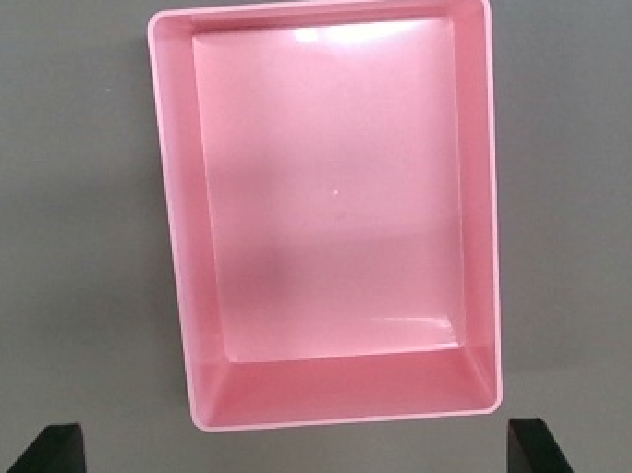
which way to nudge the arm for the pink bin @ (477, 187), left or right right
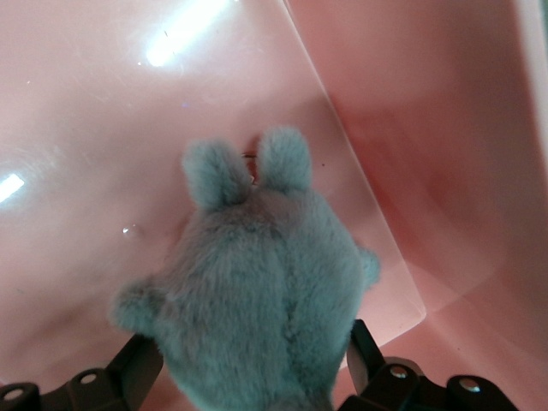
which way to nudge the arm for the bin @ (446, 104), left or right right
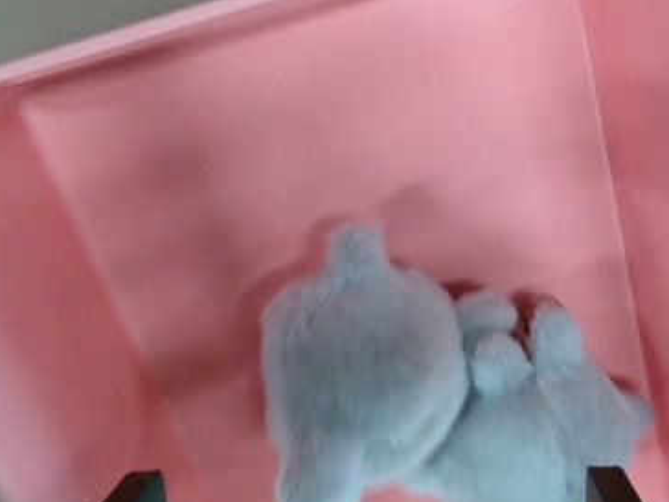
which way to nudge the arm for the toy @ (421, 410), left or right right
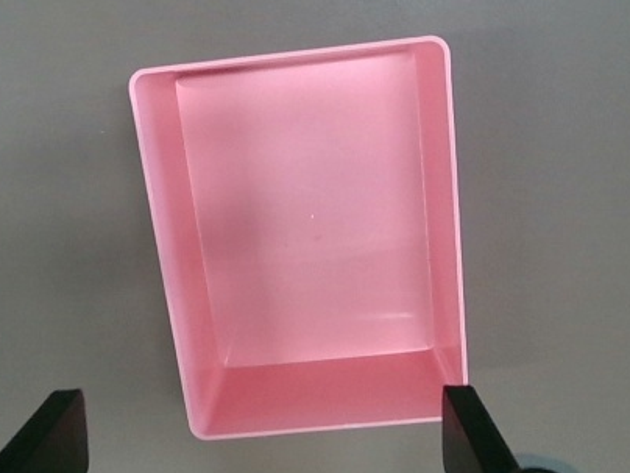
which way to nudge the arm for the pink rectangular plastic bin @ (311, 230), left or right right
